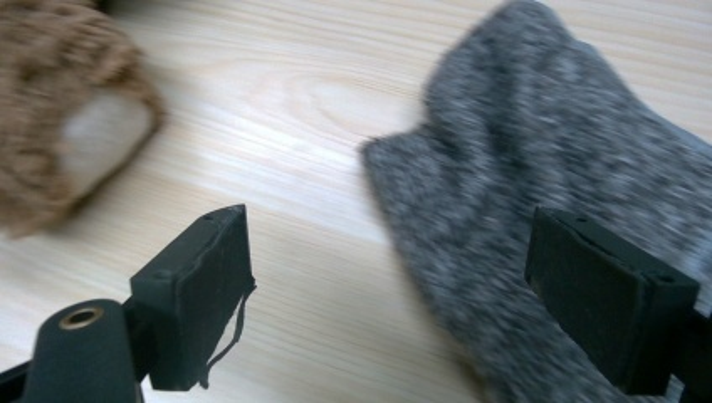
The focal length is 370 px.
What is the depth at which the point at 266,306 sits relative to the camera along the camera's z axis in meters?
0.14

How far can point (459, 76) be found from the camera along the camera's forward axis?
0.15 meters

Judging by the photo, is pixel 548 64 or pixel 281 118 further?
pixel 281 118

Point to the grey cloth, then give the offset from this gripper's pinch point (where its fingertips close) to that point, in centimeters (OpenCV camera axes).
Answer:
(538, 177), offset (5.7, -1.5, 1.8)

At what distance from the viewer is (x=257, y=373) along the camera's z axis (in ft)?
0.42

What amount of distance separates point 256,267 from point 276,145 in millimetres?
58

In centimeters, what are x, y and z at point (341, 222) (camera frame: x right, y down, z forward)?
(-0.6, 0.9, 15.4)

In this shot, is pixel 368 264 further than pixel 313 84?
No

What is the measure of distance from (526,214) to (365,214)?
62 millimetres

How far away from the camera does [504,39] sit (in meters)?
0.16

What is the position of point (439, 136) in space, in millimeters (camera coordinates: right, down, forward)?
(34, -26, 149)

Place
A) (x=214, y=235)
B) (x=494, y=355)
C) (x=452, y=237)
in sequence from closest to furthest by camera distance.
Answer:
(x=214, y=235) → (x=494, y=355) → (x=452, y=237)

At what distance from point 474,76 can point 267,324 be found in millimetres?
132

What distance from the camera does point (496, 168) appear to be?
0.14 m

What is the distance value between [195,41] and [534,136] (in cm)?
18.1

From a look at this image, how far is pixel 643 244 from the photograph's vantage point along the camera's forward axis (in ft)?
0.39

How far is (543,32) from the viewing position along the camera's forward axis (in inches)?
6.15

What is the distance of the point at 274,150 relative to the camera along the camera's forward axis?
6.68 inches
